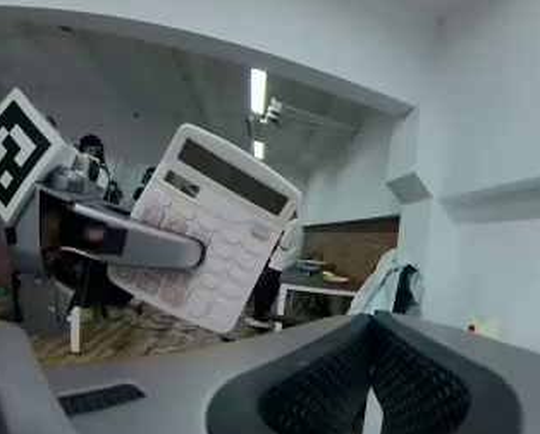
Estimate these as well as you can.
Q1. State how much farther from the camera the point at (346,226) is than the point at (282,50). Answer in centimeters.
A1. 191 centimeters

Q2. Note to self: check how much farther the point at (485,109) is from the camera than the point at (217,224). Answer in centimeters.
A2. 74 centimeters

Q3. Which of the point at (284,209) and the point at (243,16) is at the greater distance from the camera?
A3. the point at (243,16)

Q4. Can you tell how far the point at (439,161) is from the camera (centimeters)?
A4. 136 centimeters

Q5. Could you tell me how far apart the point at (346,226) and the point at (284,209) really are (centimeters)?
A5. 330 centimeters

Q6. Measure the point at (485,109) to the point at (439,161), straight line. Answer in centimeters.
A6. 45 centimeters

